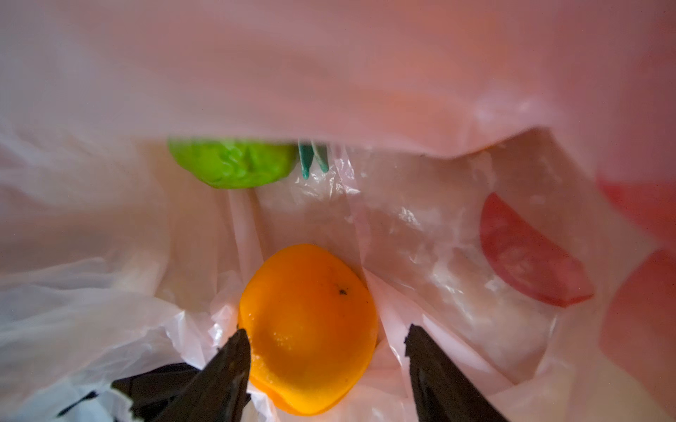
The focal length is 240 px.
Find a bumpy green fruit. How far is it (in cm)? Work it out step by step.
Position in the image: (231, 163)
Edges: (178, 163), (294, 164)
Size in the image = √((294 - 178)² + (164 - 163)²) = 116 px
True size ≈ 6.4 cm
Distance = focal length × true size / size in the image = 240 × 6.4 / 116 = 13.2 cm
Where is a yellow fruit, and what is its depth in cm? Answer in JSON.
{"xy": [299, 366], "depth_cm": 10.8}
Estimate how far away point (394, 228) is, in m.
0.146
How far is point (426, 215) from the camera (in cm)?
13.7
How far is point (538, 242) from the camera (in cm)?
11.6
